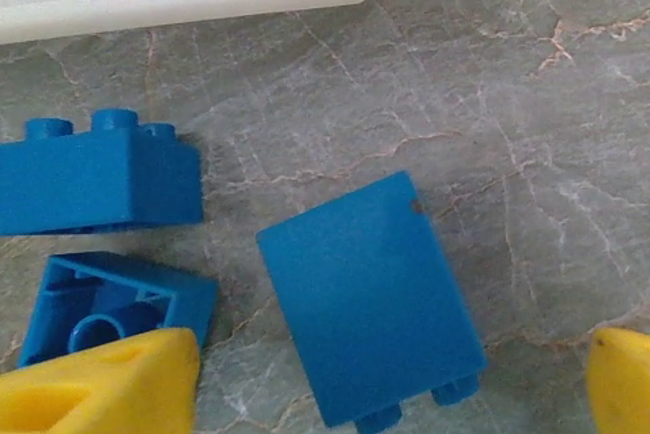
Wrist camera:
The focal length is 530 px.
Query: Is the blue lego near x=101, y=298's center x pixel coordinate less than the blue blocky plastic brick near x=375, y=314's? Answer in JSON.
Result: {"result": "yes"}
Query: Suppose the blue blocky plastic brick near x=375, y=314 stays put and the blue lego near x=101, y=298 is blown away from it. Would the blue lego near x=101, y=298 drift to the right in the photo? Answer in JSON.
Result: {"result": "no"}
